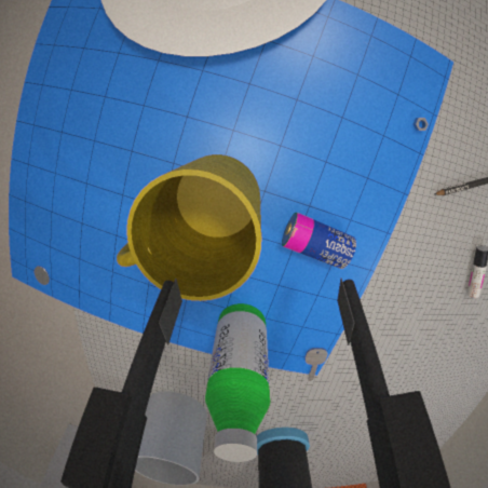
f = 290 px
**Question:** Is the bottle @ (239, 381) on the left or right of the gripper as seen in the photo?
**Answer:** Left

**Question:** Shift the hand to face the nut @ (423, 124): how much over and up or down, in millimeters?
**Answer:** Right by 157 millimetres; up by 78 millimetres

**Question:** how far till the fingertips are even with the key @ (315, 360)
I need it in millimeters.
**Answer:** Approx. 79 millimetres

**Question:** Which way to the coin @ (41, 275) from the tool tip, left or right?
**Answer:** Left

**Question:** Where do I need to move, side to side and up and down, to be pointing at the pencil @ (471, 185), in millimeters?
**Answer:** Right by 224 millimetres; up by 22 millimetres

